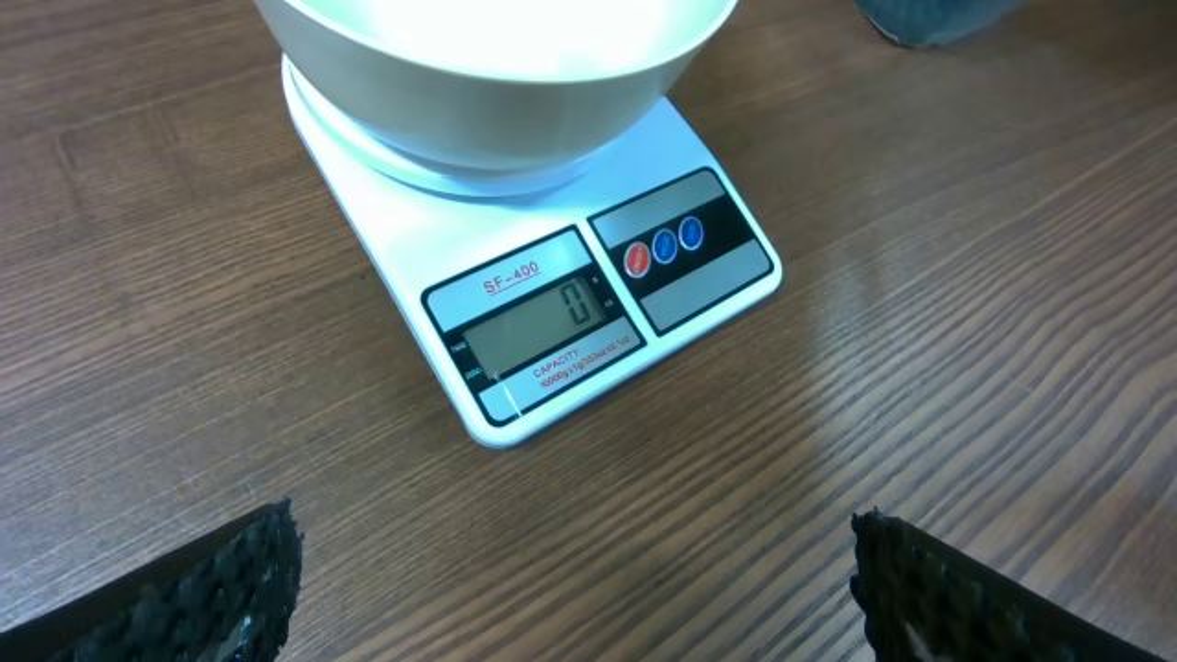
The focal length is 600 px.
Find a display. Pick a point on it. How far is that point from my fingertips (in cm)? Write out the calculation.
Where the fingertips would meet: at (583, 543), depth: about 9.5 cm
Display: at (558, 313), depth: about 22.4 cm
Ahead = object depth - fingertip depth = 22.4 - 9.5 = 12.9 cm
Right of the fingertips: about -1.1 cm
Down from the fingertips: about -4.1 cm
Distance = sqrt(ahead^2 + right^2 + down^2) = sqrt(12.9^2 + (-1.1)^2 + (-4.1)^2) = 13.6 cm
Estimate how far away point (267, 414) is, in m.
0.206
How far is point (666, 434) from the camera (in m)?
0.237
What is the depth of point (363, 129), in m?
0.198
